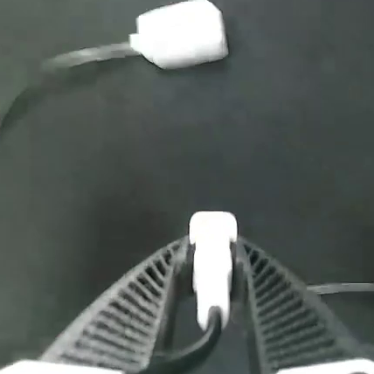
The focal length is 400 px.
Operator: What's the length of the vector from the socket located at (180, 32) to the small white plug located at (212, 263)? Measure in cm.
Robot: 18.6 cm
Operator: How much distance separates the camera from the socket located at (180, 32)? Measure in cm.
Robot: 25.7 cm
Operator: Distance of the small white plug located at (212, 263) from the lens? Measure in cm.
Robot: 12.2 cm
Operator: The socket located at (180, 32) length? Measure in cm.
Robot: 6.7 cm
